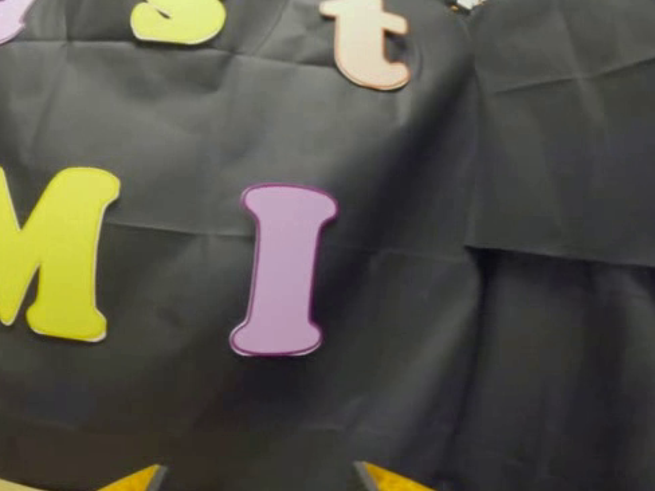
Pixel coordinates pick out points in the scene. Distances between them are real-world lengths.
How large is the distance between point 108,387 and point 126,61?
0.671 m

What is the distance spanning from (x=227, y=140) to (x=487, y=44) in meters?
0.722

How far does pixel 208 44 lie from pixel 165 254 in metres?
0.465

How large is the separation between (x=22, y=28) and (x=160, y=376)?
2.717 feet

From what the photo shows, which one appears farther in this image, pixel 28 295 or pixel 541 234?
pixel 541 234

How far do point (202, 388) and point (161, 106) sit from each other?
0.568 meters

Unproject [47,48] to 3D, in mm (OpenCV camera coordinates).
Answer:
(-505, -467, 650)

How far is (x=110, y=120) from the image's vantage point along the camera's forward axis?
679 millimetres

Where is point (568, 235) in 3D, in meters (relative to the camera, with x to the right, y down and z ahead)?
(0.462, -0.041, 0.755)

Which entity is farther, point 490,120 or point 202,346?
point 490,120

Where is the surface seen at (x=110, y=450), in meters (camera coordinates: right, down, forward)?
(-0.373, 0.399, 0.622)

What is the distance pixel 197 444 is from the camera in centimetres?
67.9

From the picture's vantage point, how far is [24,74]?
62.9 cm

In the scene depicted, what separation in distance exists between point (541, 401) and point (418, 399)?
0.263 meters

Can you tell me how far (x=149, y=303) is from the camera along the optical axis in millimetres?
665

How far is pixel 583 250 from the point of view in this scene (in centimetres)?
72.5

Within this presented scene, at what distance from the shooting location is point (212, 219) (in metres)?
0.710

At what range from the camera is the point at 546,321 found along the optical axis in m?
0.799

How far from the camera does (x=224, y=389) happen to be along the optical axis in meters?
0.701

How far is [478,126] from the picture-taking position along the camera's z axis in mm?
963

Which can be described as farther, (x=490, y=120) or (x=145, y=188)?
(x=490, y=120)
